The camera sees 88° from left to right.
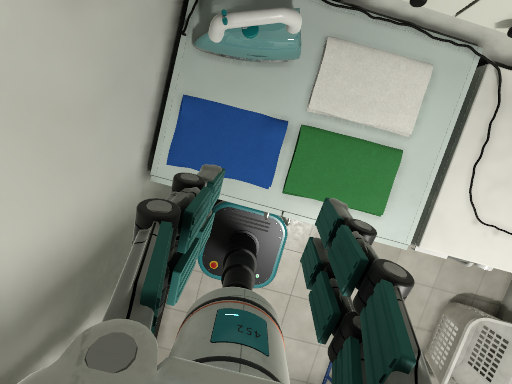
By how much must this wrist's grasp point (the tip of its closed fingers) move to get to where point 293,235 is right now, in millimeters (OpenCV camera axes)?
(237, 258, 1555)

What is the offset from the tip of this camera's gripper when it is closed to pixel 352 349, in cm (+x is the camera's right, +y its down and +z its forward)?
(3.0, 3.5, -5.2)

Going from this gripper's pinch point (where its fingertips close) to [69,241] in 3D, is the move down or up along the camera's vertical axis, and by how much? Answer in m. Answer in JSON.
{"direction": "down", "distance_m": 0.074}

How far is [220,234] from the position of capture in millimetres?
1490

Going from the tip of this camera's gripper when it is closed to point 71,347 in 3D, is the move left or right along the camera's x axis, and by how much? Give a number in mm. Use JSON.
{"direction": "left", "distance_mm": 35}

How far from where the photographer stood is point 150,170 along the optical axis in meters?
0.839

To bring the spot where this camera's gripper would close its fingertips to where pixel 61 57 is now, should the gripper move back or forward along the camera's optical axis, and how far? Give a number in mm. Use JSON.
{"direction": "forward", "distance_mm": 231}

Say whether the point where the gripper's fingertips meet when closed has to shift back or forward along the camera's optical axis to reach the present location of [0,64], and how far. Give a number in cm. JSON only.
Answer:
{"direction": "forward", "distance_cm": 15.0}

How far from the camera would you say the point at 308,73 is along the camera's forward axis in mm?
725

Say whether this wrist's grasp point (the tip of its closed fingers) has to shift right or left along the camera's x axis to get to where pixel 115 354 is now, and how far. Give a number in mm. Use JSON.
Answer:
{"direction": "left", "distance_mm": 28}

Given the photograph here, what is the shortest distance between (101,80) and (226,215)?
105.6 cm

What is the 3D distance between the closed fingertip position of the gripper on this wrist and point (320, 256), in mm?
34

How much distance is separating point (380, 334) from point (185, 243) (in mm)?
72

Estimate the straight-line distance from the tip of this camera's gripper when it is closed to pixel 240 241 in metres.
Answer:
1.226

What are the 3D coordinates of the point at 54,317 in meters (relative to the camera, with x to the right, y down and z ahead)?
(-0.408, 0.254, 0.535)

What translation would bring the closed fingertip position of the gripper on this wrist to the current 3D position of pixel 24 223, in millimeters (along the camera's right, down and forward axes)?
(-349, 25, 246)

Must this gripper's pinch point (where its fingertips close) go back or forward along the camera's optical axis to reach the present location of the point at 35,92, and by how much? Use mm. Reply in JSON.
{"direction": "forward", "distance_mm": 204}

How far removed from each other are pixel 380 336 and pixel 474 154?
0.958 m

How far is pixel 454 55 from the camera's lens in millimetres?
723

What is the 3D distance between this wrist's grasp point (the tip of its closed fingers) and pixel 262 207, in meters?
0.633
